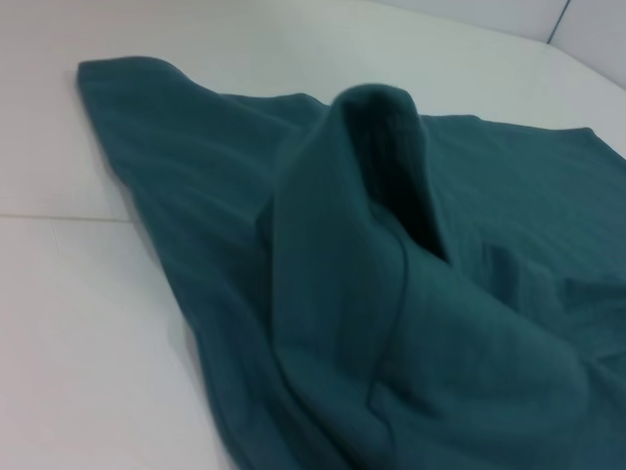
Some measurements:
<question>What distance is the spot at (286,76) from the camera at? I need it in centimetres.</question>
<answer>56.0 cm</answer>
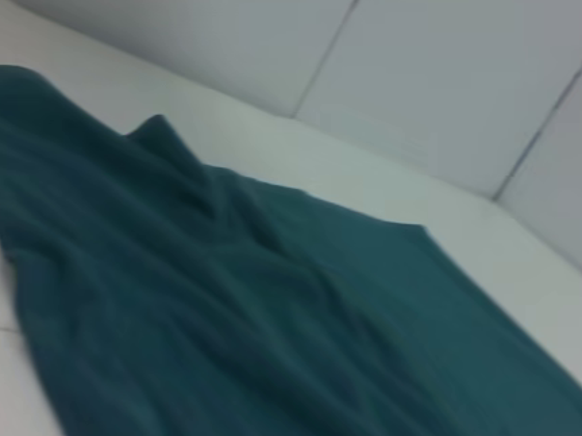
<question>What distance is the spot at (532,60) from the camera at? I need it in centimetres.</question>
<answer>115.2 cm</answer>
